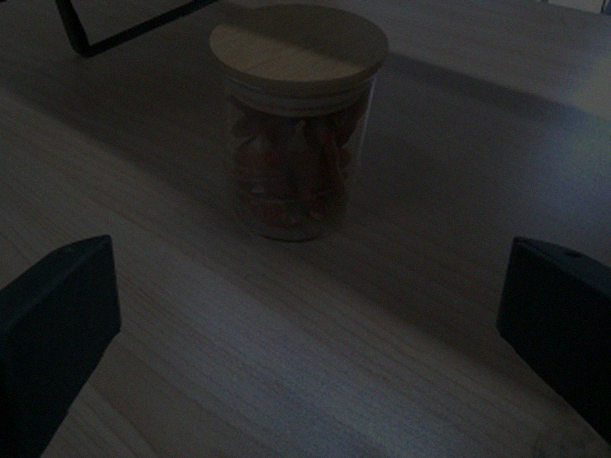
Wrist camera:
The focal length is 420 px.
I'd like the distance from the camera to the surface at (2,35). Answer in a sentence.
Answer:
From where the picture was taken, the surface at (2,35) is about 14.0 inches away.
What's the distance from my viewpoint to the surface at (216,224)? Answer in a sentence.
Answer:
The camera sees the surface at (216,224) at a depth of 8.2 inches.
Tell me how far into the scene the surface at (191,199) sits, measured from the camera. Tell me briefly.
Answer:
The depth of the surface at (191,199) is 8.6 inches.
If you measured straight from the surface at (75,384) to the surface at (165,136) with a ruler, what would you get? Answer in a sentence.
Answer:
As the crow flies, the surface at (75,384) to the surface at (165,136) is 8.4 inches.
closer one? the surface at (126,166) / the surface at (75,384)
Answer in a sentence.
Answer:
Out of the surface at (126,166) and the surface at (75,384), closest to the camera is the surface at (75,384).
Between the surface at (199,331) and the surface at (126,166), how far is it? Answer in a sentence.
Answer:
Between the surface at (126,166) and the surface at (199,331), the distance is 4.7 inches.
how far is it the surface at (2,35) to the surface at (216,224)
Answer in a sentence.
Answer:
The distance separating the surface at (2,35) and the surface at (216,224) is roughly 12.8 inches.
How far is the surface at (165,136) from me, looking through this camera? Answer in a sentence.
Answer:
The estimated depth of the surface at (165,136) from the camera is 10.2 inches.
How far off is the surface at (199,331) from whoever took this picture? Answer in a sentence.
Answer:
The estimated depth of the surface at (199,331) from the camera is 6.6 inches.
